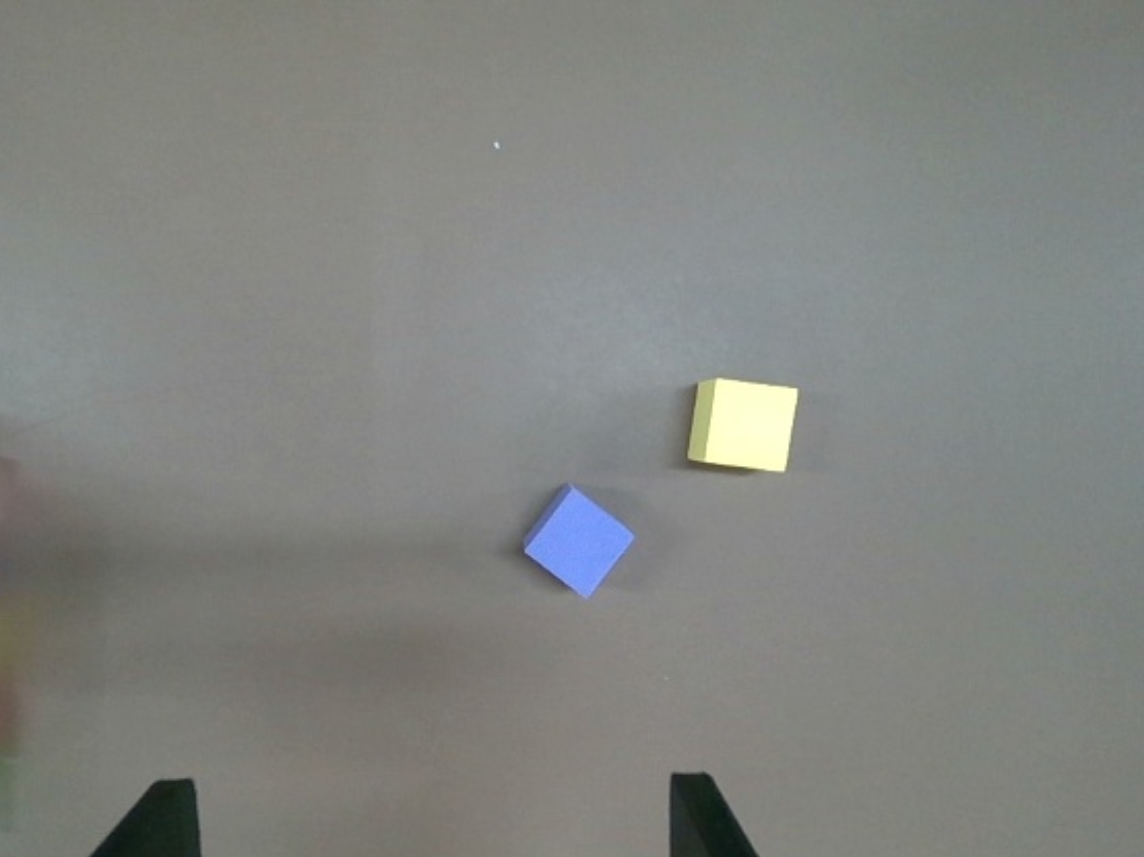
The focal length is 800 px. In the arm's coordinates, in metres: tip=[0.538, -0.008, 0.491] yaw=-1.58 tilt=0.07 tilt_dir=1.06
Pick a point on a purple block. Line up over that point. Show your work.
Purple block: at (577, 537)
Where the gripper would land: (504, 520)
Gap right in the picture ≈ 0.056 m
Gap up in the picture ≈ -0.005 m
Picture right, in the arm's axes = (cos(yaw), sin(yaw)) = (cos(-1.58), sin(-1.58)) = (-0.009, -1.000)
Picture up, in the arm's axes = (-sin(yaw), cos(yaw)) = (1.000, -0.009)
Move = gap right × picture right + gap up × picture up = 0.056 × (-0.009, -1.000) + (-0.005) × (1.000, -0.009) = (-0.006, -0.056) m
Target = tip + move = (0.538, -0.008) + (-0.006, -0.056) = (0.532, -0.064) m
Length of the move = √((-0.006)² + (-0.056)²) = 0.056 m
Lined up already (within 0.02 m)? 0.056 ≥ 0.02, so no
